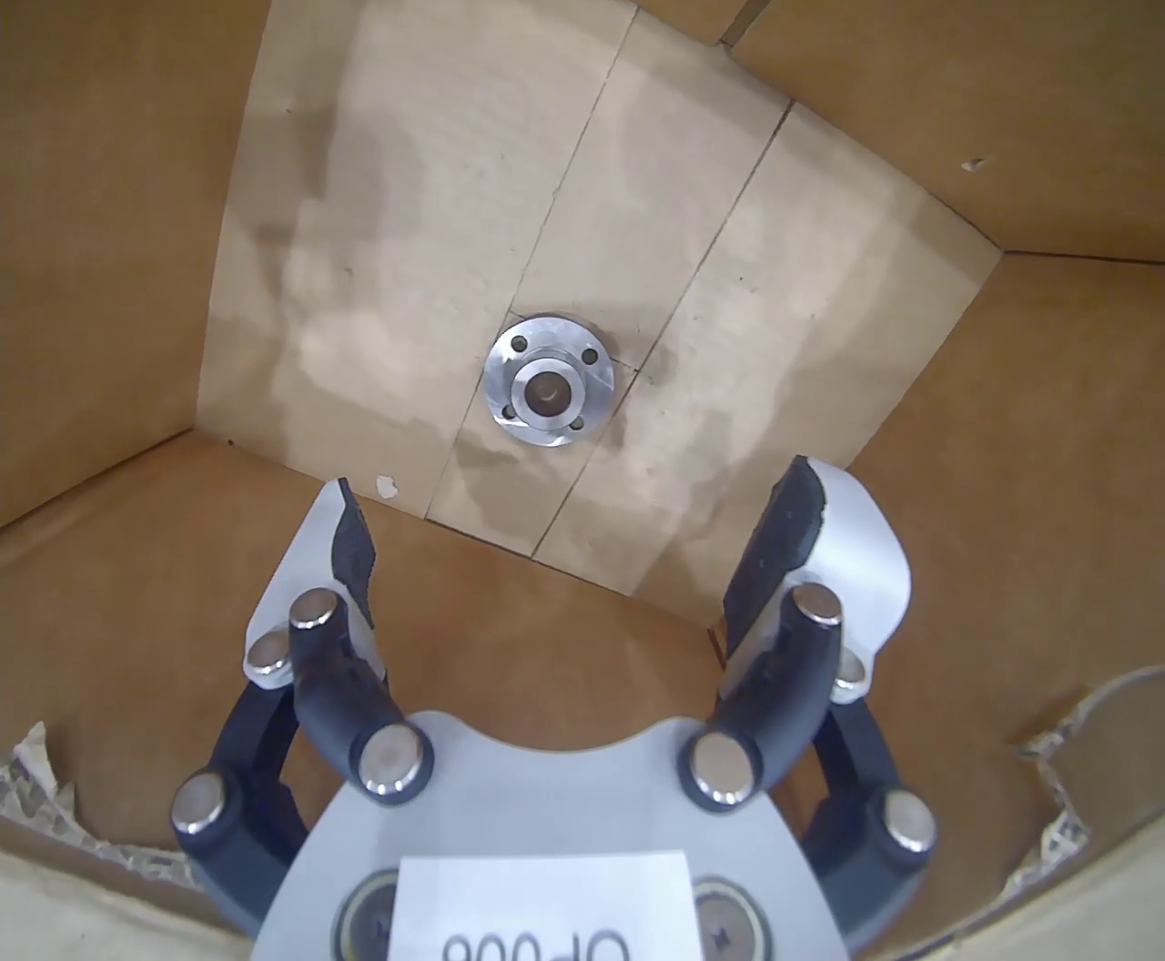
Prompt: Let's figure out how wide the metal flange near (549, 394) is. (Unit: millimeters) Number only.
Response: 54

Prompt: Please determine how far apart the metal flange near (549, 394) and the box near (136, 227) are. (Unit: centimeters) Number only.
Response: 14.3

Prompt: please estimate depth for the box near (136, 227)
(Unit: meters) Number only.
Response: 0.125

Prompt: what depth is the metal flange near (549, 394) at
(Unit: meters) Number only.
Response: 0.179

